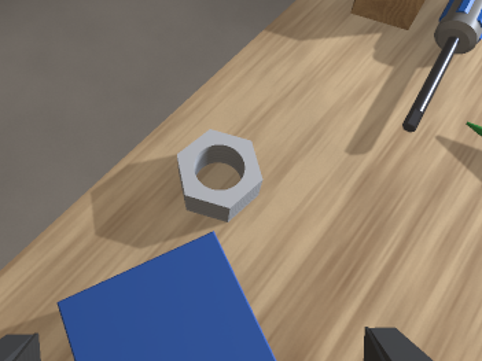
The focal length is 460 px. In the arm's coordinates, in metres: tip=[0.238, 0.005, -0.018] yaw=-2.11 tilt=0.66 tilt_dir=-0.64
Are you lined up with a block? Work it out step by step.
Block: pixel (173, 328)
Spot straight below the gripper: (202, 358)
Error right in the picture ≈ -0.009 m
Error up in the picture ≈ 0.007 m
Picture right, in the arm's axes = (cos(yaw), sin(yaw)) = (cos(-2.11), sin(-2.11)) = (-0.513, -0.858)
Picture up, in the arm's axes = (-sin(yaw), cos(yaw)) = (0.858, -0.513)
Move = error right * picture right + error up * picture up = -0.009 * (-0.513, -0.858) + 0.007 * (0.858, -0.513) = (0.011, 0.004) m
Target = tip + move = (0.238, 0.005) + (0.011, 0.004) = (0.249, 0.009) m
Distance to move = sqrt(0.011^2 + 0.004^2) = 0.012 m
Lined up (within 0.02 m)? 0.012 < 0.02, so yes
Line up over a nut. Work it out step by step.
Nut: pixel (221, 154)
Spot straight below the gripper: (202, 358)
Error right in the picture ≈ 0.005 m
Error up in the picture ≈ 0.082 m
Picture right, in the arm's axes = (cos(yaw), sin(yaw)) = (cos(-2.11), sin(-2.11)) = (-0.513, -0.858)
Picture up, in the arm's axes = (-sin(yaw), cos(yaw)) = (0.858, -0.513)
Move = error right * picture right + error up * picture up = 0.005 * (-0.513, -0.858) + 0.082 * (0.858, -0.513) = (0.068, -0.046) m
Target = tip + move = (0.238, 0.005) + (0.068, -0.046) = (0.306, -0.041) m
Distance to move = sqrt(0.068^2 + (-0.046)^2) = 0.082 m
Lined up to begin with (within 0.02 m)? 0.082 >= 0.02, so no
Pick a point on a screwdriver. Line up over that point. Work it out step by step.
Screwdriver: pixel (459, 30)
Spot straight below the gripper: (202, 358)
Error right in the picture ≈ 0.127 m
Error up in the picture ≈ 0.153 m
Picture right, in the arm's axes = (cos(yaw), sin(yaw)) = (cos(-2.11), sin(-2.11)) = (-0.513, -0.858)
Picture up, in the arm's axes = (-sin(yaw), cos(yaw)) = (0.858, -0.513)
Move = error right * picture right + error up * picture up = 0.127 * (-0.513, -0.858) + 0.153 * (0.858, -0.513) = (0.066, -0.187) m
Target = tip + move = (0.238, 0.005) + (0.066, -0.187) = (0.304, -0.182) m
Distance to move = sqrt(0.066^2 + (-0.187)^2) = 0.198 m
Lined up to begin with (within 0.02 m)? 0.198 >= 0.02, so no
